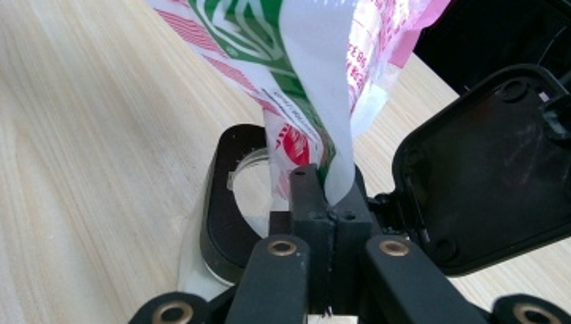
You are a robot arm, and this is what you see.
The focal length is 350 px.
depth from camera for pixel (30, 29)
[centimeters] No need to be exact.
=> 26 cm
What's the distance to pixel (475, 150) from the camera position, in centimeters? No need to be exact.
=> 14 cm
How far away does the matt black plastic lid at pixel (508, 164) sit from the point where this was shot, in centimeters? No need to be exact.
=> 13 cm
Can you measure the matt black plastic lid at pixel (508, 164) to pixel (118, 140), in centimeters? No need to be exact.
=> 22 cm
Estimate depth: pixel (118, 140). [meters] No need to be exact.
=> 0.23 m
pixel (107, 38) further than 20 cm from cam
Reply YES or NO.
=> YES
